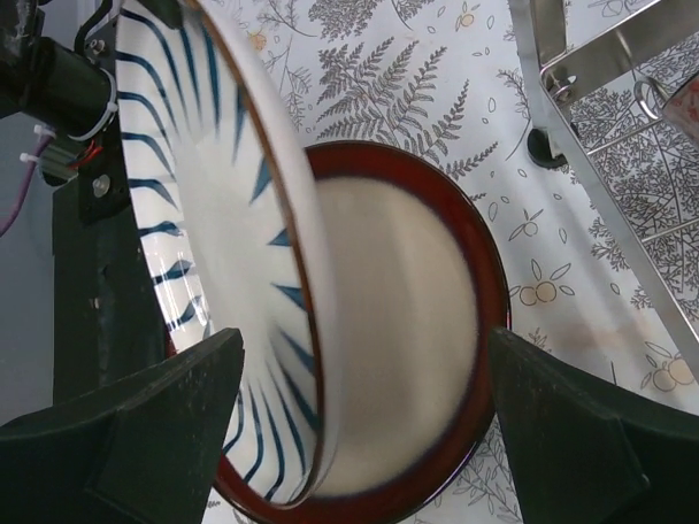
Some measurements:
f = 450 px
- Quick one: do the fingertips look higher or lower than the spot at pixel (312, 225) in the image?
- The fingertips are lower in the image.
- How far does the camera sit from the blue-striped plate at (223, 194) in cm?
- Depth: 17.5 cm.
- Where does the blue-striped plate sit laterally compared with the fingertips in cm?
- It's 5.5 cm left.
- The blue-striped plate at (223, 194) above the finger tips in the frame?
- Yes.
